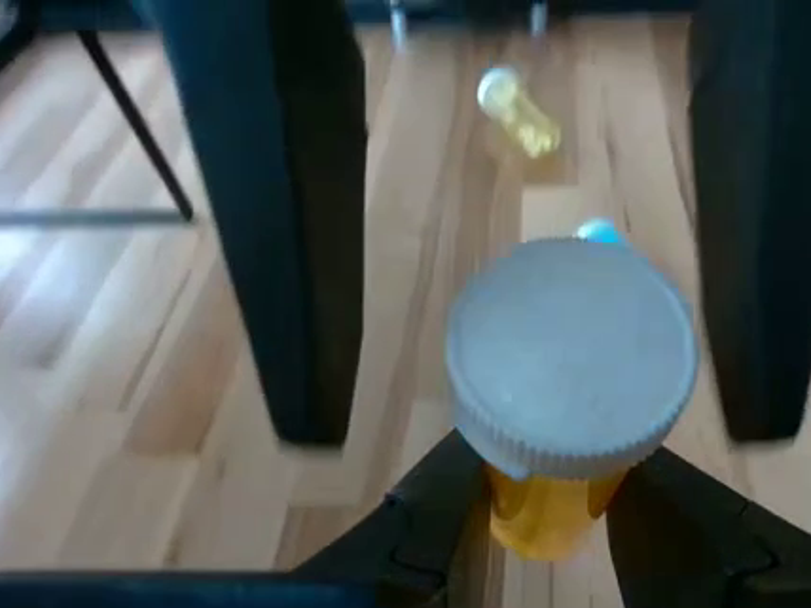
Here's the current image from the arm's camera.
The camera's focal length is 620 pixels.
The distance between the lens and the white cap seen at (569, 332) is 6.5 cm.
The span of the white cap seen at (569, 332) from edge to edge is 2.6 cm.
